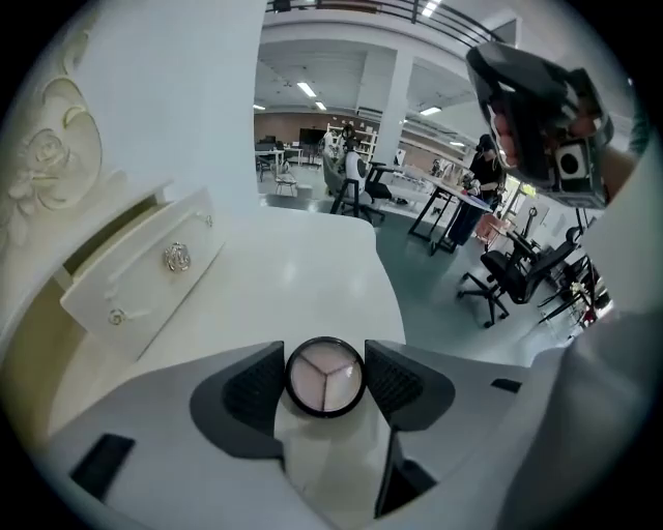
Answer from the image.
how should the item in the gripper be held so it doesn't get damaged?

grip it gently by its rim and keep it level, without pressing on the pale sections inside.

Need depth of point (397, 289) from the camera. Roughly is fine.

118 cm or so.

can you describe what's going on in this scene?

a gripper is holding a small round item over a glossy white table with carved decoration and a drawer. behind it is a big, bright indoor space with office chairs, tables and a person dressed in dark clothes. on the right, a hand is holding up another dark device.

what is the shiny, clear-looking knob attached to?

the front of the white drawer

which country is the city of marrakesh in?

morocco

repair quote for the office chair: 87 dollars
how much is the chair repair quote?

87 dollars

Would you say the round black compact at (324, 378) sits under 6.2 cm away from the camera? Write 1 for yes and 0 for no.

0

